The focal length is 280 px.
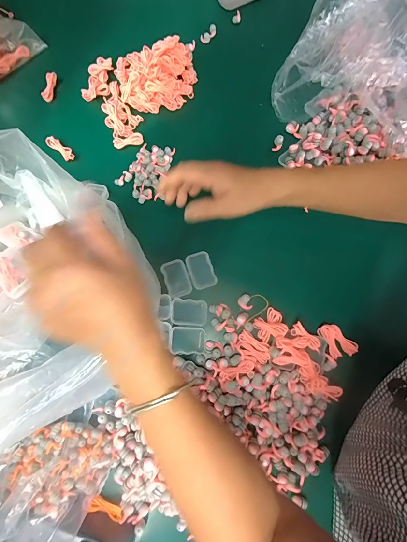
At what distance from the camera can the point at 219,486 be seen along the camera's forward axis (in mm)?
203

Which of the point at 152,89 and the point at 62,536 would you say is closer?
the point at 62,536

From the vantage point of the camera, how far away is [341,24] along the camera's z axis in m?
0.446

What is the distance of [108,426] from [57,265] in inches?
10.50

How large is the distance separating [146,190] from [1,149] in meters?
0.188

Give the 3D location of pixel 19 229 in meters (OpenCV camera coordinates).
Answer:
(-0.249, -0.056, 0.378)

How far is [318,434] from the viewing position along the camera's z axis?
0.372 metres

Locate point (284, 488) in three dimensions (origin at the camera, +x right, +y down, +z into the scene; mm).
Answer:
(106, 283, 362)

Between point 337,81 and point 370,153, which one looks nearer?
point 337,81

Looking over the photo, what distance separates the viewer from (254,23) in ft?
1.683

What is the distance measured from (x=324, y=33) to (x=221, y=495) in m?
0.631

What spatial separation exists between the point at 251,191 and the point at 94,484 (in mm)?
413

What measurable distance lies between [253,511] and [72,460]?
239 millimetres

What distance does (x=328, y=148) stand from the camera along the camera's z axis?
443mm

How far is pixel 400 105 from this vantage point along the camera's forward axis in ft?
1.362

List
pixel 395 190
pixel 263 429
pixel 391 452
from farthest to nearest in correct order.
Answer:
pixel 263 429
pixel 395 190
pixel 391 452

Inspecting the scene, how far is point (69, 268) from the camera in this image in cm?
18.7

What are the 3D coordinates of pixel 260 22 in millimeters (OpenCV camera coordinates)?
(106, -458, 515)

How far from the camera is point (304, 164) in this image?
0.449 metres

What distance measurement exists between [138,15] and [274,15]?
0.896 ft

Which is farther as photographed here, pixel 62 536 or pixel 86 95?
pixel 86 95

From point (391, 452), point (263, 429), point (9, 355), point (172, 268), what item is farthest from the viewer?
point (172, 268)

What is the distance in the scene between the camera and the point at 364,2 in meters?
0.431
